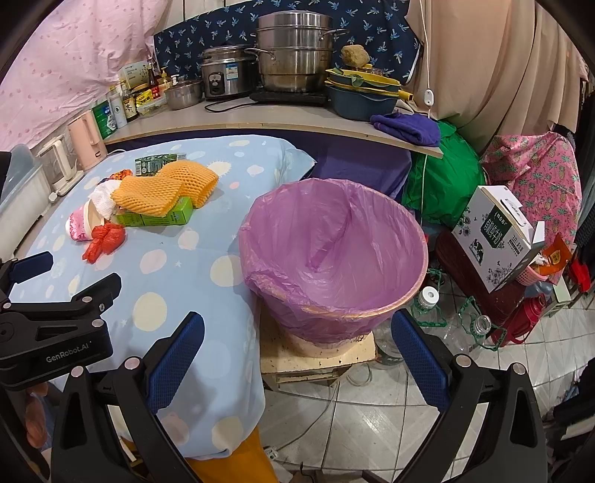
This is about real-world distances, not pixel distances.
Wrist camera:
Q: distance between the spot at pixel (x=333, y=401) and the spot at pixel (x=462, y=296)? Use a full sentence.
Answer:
A string stretched from the spot at pixel (x=333, y=401) to the spot at pixel (x=462, y=296) would measure 90.1 cm.
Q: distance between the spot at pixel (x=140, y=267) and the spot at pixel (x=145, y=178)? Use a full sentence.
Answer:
A string stretched from the spot at pixel (x=140, y=267) to the spot at pixel (x=145, y=178) would measure 14.9 cm.
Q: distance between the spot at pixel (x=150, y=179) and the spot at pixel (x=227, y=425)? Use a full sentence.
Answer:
A string stretched from the spot at pixel (x=150, y=179) to the spot at pixel (x=227, y=425) would measure 36.0 cm.
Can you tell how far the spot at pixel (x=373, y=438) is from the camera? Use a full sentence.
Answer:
The distance from the camera to the spot at pixel (x=373, y=438) is 64.5 cm.
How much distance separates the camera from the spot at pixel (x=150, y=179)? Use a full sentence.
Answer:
Relative to the camera, the spot at pixel (x=150, y=179) sits at a depth of 30.4 cm.
